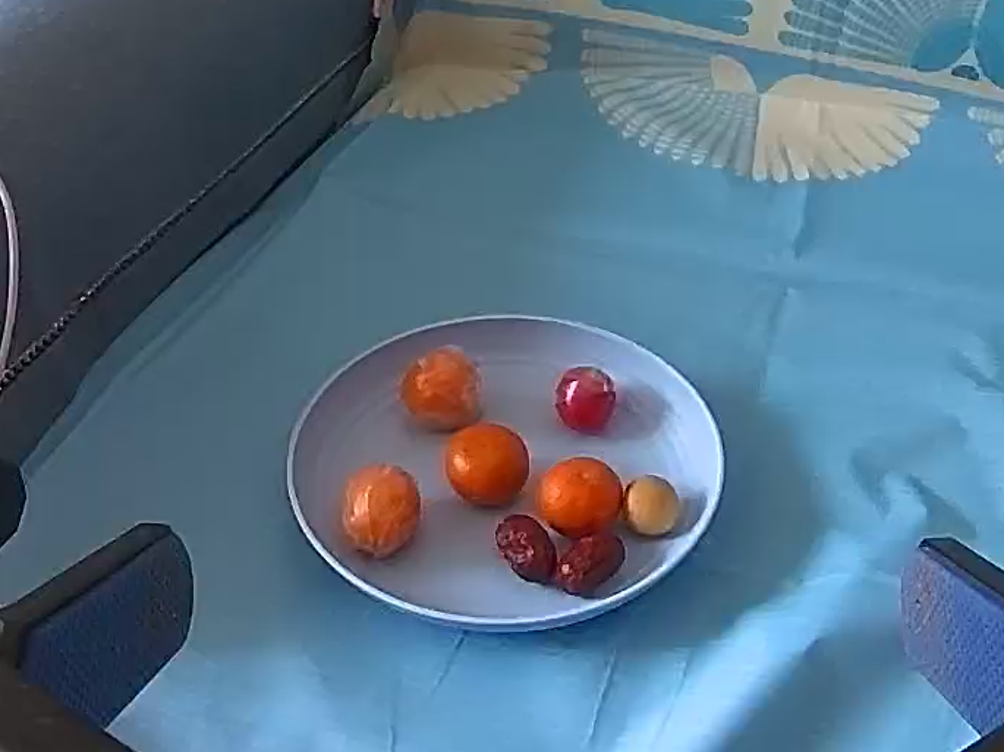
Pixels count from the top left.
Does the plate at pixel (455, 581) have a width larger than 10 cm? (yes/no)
Yes.
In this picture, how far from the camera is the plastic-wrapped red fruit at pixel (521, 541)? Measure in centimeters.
Approx. 45.4 cm.
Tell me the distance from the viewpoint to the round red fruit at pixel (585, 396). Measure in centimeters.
Approx. 52.3 cm.
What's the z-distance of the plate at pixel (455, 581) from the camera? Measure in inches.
Approx. 17.8 in.
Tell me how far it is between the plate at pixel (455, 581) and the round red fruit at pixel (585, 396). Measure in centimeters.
Approx. 11.6 cm.
